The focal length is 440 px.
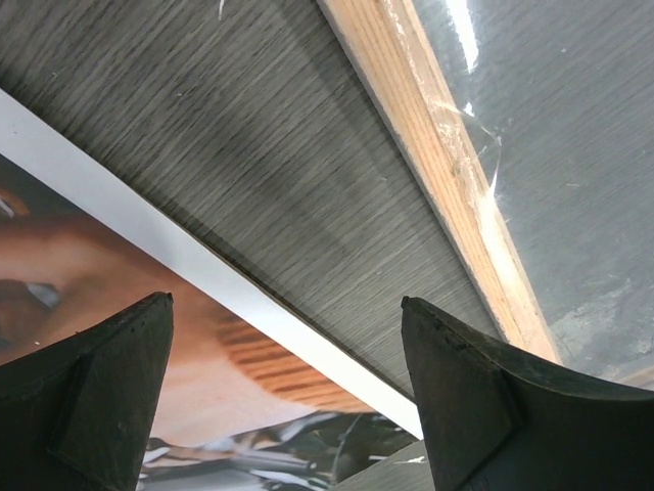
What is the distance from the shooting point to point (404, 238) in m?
0.171

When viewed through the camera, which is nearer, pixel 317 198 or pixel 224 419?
pixel 317 198

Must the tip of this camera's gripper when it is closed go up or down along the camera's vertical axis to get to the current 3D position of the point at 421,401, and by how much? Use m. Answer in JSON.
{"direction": "down", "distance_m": 0.026}

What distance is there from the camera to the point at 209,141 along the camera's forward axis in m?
0.131

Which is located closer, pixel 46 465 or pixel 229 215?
pixel 46 465

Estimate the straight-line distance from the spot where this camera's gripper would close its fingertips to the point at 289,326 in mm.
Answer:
38

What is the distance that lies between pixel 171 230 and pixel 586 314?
7.82 inches

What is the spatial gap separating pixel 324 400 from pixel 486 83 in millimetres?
159

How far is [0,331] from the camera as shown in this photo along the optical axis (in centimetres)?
15.5

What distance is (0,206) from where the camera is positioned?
0.126 m

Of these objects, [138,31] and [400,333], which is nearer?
[138,31]

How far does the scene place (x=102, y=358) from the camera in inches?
3.57

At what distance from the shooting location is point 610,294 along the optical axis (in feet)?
0.713

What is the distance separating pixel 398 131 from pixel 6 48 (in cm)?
10.3

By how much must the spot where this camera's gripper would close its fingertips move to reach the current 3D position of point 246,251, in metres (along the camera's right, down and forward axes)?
(-0.015, -0.017, 0.011)

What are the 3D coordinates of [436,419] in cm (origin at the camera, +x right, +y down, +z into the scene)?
(2.8, 4.5, 11.5)

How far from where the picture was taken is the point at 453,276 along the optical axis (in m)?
0.190

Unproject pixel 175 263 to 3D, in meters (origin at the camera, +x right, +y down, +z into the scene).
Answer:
(-0.054, 0.006, 0.153)

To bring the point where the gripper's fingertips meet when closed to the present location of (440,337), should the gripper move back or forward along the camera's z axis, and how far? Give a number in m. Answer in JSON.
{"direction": "back", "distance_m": 0.037}

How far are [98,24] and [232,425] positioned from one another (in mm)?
185

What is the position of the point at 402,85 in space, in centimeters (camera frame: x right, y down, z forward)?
(1.9, -4.1, 11.4)

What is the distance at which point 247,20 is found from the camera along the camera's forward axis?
0.114m

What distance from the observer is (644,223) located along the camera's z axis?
19.1 cm

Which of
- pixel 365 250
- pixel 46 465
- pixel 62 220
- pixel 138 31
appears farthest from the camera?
pixel 365 250

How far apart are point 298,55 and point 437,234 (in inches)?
3.41

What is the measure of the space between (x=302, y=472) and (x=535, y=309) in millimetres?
160

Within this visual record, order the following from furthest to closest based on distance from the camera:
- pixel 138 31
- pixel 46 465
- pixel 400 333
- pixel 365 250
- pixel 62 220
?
pixel 400 333 > pixel 365 250 > pixel 62 220 > pixel 138 31 > pixel 46 465
